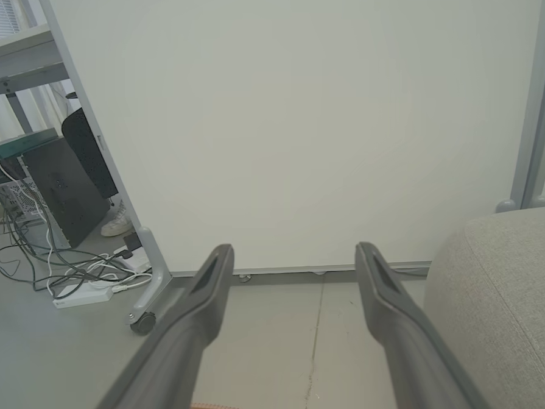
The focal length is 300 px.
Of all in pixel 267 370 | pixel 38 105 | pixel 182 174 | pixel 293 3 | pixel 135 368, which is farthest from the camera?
pixel 38 105

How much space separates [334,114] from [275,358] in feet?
1.776

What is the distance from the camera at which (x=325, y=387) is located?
0.577 metres

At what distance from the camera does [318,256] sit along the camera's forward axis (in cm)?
79.8

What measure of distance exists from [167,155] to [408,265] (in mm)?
669

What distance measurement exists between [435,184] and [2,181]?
1.530m

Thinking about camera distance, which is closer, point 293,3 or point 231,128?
point 293,3

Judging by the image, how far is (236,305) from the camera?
837mm

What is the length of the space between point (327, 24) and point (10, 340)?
117.5cm

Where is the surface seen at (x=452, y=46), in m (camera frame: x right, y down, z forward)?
(0.335, -0.295, 0.532)

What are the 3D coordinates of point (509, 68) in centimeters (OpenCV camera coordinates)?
(44.8, -25.8, 52.9)

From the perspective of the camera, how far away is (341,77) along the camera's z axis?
59.0cm

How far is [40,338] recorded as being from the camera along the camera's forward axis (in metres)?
0.862

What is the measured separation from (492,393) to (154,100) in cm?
74.4

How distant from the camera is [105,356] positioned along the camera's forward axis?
2.483ft

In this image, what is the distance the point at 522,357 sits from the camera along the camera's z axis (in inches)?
9.36

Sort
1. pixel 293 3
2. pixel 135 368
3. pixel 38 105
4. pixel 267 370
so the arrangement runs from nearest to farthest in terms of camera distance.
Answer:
pixel 135 368 < pixel 293 3 < pixel 267 370 < pixel 38 105

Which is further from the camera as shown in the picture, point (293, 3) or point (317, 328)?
point (317, 328)

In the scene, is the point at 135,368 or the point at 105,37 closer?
the point at 135,368

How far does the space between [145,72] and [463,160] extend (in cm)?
71.0

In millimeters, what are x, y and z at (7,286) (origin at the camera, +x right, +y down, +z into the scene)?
(-1017, 316, 1172)

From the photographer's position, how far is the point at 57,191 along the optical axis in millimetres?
1332

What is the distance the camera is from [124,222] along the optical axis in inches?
57.03
